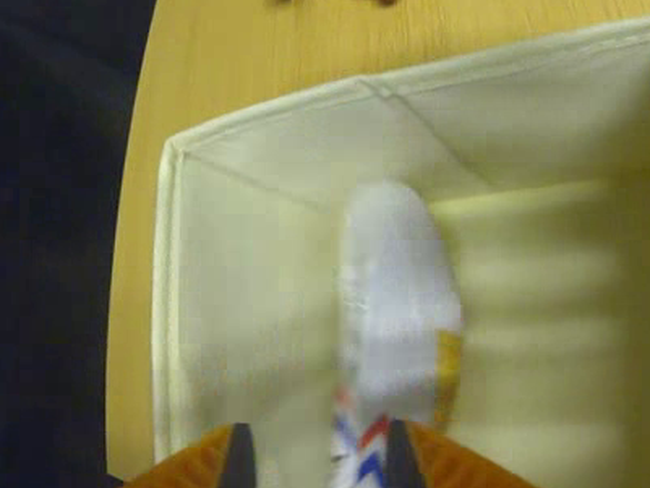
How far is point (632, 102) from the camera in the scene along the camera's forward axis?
17.4 centimetres

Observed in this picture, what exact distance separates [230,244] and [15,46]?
0.792 m

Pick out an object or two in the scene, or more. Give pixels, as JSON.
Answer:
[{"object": "white shoe", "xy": [397, 315]}]

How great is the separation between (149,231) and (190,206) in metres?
0.259

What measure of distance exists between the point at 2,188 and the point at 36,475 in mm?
523

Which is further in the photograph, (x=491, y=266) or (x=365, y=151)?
(x=491, y=266)

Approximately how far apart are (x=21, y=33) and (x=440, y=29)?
30.21 inches

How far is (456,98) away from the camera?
0.610ft

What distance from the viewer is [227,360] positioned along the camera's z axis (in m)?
0.231

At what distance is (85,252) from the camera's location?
81.4 centimetres

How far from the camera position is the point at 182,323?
0.210m

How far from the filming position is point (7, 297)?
0.710 metres

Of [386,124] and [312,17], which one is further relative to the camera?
[312,17]

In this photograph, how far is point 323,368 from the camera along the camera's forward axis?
29.4cm

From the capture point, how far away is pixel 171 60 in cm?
49.4

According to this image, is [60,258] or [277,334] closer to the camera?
[277,334]

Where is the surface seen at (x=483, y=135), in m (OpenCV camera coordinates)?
(0.070, -0.054, 0.221)

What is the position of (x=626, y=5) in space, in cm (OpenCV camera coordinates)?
(19.7, -17.5, 27.2)
